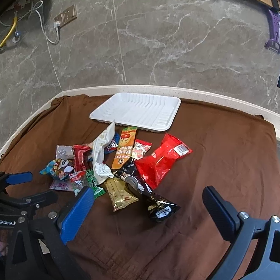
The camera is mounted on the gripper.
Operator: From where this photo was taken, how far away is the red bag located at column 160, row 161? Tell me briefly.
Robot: Maybe 0.251 meters.
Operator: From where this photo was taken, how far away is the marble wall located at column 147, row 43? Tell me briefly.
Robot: Maybe 0.381 meters.
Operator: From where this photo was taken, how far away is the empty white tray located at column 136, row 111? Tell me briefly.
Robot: Maybe 0.472 meters.
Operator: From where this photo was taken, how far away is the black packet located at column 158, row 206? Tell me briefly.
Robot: Maybe 0.190 meters.
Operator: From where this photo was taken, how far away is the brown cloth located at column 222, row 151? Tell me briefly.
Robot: Maybe 0.289 meters.
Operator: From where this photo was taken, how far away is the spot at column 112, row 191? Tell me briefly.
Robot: Maybe 0.240 meters.
